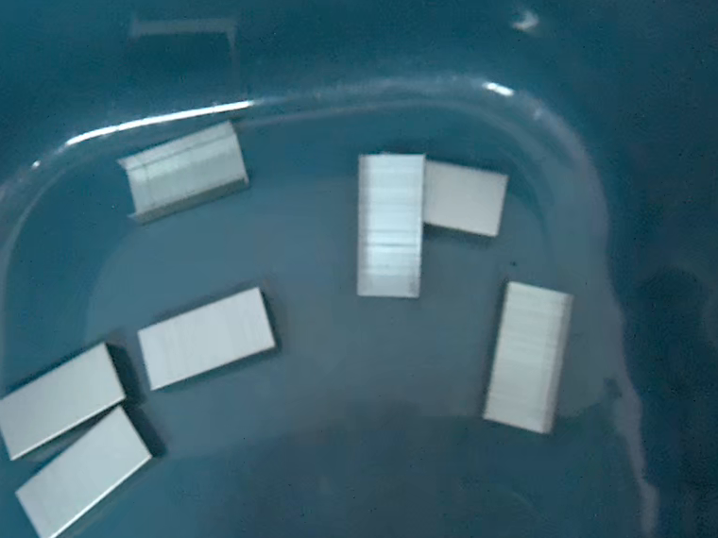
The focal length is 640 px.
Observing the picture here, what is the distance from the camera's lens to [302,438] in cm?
12.6

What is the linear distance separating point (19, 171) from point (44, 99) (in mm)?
17

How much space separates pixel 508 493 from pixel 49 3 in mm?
121

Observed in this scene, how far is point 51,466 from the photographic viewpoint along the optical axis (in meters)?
0.122

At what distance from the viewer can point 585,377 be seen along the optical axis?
125 mm

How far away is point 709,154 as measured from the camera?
0.105 m

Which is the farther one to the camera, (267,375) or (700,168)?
(267,375)

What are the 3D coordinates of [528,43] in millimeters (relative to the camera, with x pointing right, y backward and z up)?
(32, -128, 40)

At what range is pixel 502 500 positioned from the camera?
0.122m

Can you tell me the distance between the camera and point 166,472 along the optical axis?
12.5 cm

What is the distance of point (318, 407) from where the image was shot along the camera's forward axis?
127mm

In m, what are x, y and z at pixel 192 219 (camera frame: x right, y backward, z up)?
(-0.037, -0.138, 0.010)

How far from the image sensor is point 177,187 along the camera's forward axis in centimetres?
13.9

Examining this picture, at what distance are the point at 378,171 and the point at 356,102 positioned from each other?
0.059ft

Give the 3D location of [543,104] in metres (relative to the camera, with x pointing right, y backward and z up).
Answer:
(0.037, -0.134, 0.031)

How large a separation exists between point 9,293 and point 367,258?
79mm

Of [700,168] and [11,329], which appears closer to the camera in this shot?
[700,168]

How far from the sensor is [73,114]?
0.138 meters

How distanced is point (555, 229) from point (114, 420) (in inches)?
3.79

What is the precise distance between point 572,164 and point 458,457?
6.0 centimetres
